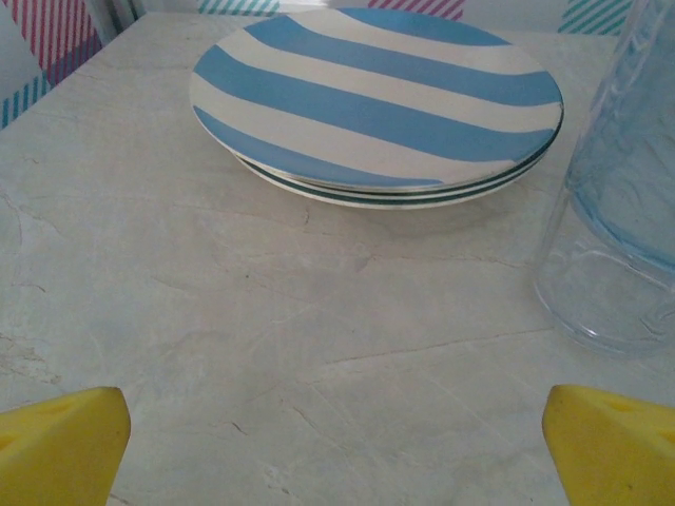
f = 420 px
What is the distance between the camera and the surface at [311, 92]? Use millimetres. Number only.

232

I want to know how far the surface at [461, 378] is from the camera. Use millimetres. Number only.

158

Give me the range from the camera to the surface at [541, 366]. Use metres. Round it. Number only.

0.16

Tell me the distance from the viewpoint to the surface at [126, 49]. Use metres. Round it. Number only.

0.35

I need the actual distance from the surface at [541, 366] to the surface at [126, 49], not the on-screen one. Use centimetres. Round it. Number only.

39

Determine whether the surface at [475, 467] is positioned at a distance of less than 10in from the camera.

Yes.

